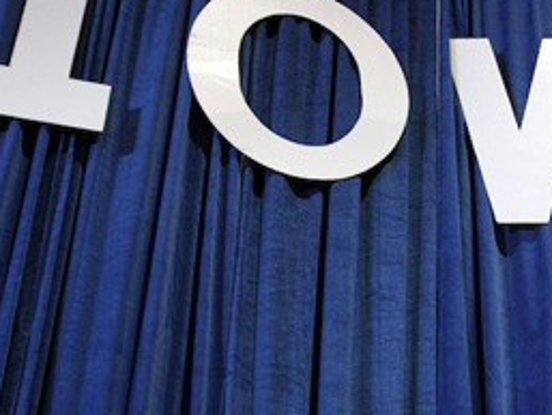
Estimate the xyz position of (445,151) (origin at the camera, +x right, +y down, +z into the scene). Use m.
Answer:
(0.40, -0.13, 2.05)

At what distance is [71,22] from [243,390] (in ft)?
2.73

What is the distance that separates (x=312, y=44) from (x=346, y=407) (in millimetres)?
838

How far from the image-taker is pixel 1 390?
161 centimetres

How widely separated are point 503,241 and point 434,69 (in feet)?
1.51

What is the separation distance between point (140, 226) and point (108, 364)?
27cm

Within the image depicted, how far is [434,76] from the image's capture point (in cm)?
214

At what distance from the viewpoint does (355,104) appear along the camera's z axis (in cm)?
203

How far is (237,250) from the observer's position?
1.84m

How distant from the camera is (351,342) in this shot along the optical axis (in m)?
1.80

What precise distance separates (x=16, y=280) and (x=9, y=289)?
2 centimetres

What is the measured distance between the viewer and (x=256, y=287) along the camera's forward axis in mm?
1823

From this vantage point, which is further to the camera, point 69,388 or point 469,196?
point 469,196

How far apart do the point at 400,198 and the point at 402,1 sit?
1.83 feet

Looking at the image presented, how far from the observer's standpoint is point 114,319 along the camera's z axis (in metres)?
1.67

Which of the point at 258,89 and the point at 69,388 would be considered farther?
the point at 258,89

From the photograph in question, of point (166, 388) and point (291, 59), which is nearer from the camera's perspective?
point (166, 388)

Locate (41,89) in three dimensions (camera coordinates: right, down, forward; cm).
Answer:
(-46, -23, 180)

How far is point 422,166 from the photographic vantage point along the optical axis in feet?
6.65

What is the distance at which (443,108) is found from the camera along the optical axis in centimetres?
210

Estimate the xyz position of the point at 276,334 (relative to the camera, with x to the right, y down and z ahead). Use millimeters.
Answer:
(2, 249, 1763)
